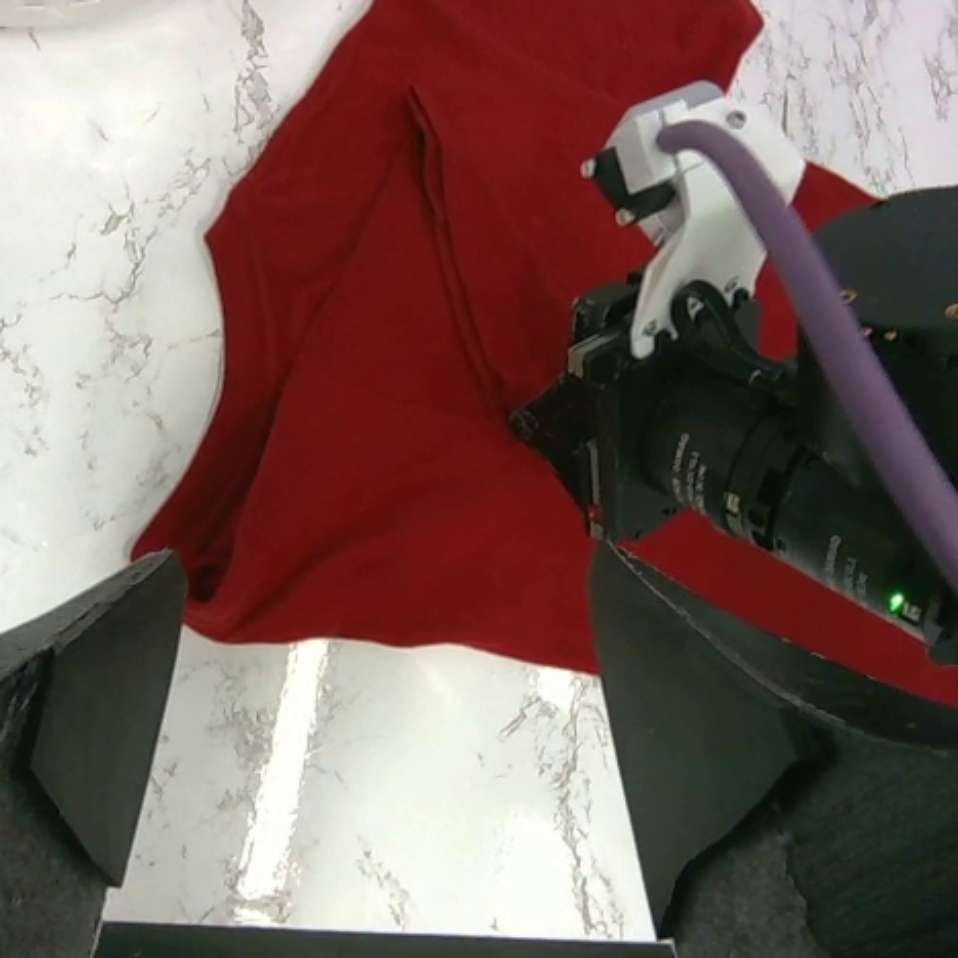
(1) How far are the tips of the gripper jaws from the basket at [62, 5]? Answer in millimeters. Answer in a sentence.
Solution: The distance separating the basket at [62, 5] from the fingertips is 313 millimeters.
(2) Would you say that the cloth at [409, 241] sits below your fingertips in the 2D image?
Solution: No.
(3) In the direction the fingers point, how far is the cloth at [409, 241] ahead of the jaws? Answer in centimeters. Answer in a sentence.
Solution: The cloth at [409, 241] lies ahead of the gripper tips, along the gripper axis, by 25.0 centimeters.
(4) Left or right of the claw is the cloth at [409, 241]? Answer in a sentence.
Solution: To center on the cloth at [409, 241], the arm must translate right.
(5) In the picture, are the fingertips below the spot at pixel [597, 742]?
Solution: No.
